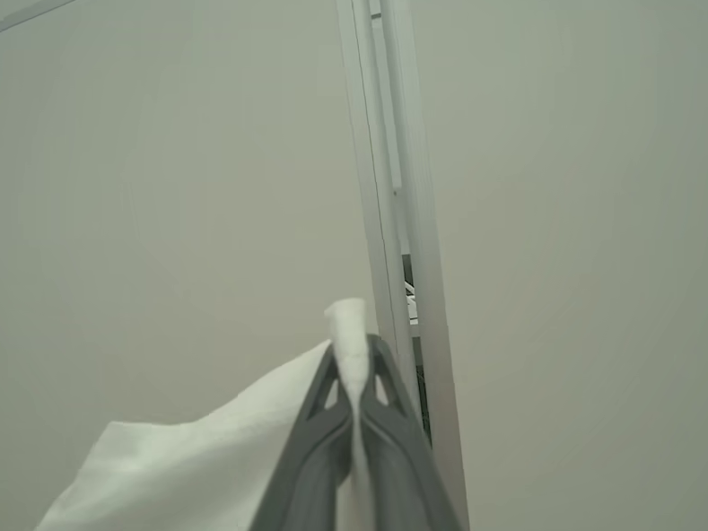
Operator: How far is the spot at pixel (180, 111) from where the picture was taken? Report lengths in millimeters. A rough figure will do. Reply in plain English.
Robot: The spot at pixel (180, 111) sits 548 millimeters from the camera.
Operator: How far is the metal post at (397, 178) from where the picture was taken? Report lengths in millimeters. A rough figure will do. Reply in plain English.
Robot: The metal post at (397, 178) sits 497 millimeters from the camera.
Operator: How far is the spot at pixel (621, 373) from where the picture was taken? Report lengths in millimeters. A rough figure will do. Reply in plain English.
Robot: The spot at pixel (621, 373) sits 428 millimeters from the camera.
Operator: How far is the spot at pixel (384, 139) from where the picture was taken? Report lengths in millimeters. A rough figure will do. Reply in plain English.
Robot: The spot at pixel (384, 139) sits 494 millimeters from the camera.
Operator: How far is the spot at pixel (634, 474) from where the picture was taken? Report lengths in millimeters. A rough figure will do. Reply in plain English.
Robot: The spot at pixel (634, 474) sits 418 millimeters from the camera.
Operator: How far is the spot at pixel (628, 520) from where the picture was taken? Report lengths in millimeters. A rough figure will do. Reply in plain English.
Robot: The spot at pixel (628, 520) sits 417 millimeters from the camera.
